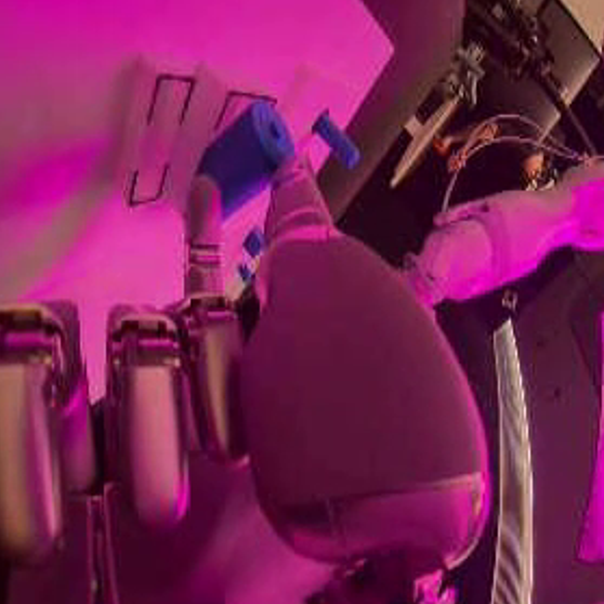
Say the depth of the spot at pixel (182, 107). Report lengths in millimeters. About 101 millimeters.
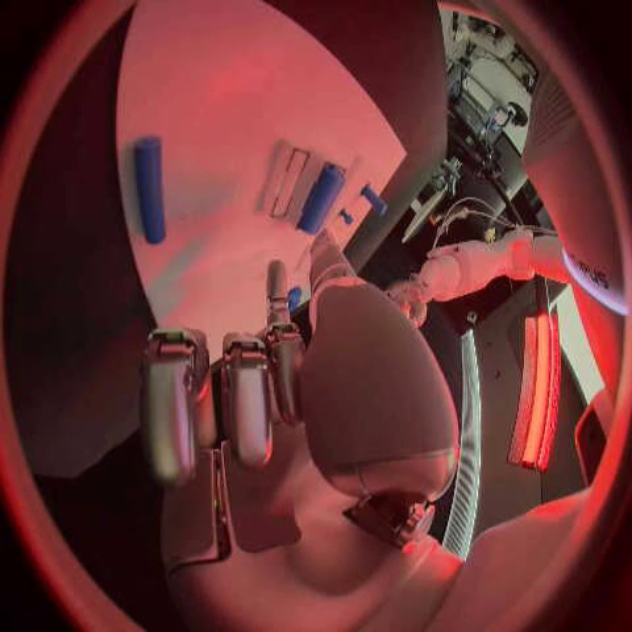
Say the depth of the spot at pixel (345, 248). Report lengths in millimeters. About 412 millimeters.
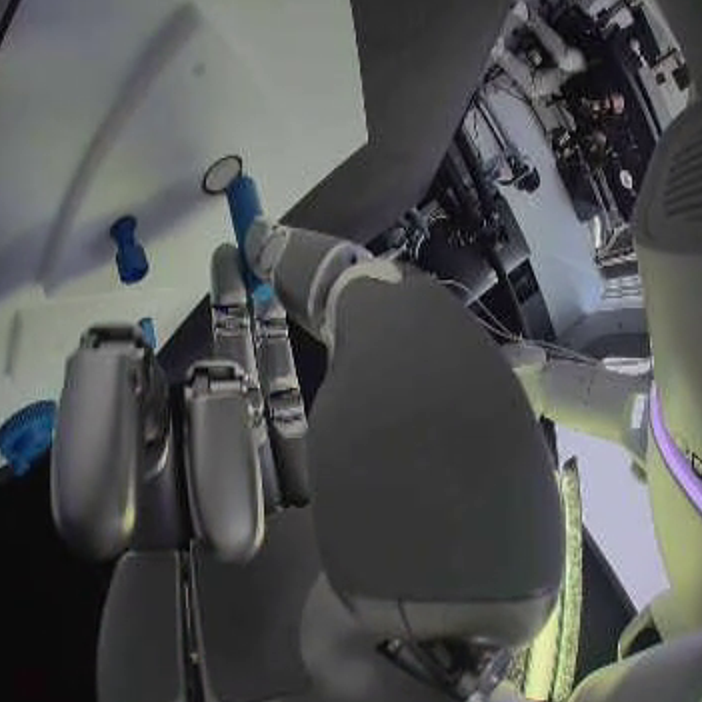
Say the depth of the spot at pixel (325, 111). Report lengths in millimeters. About 128 millimeters.
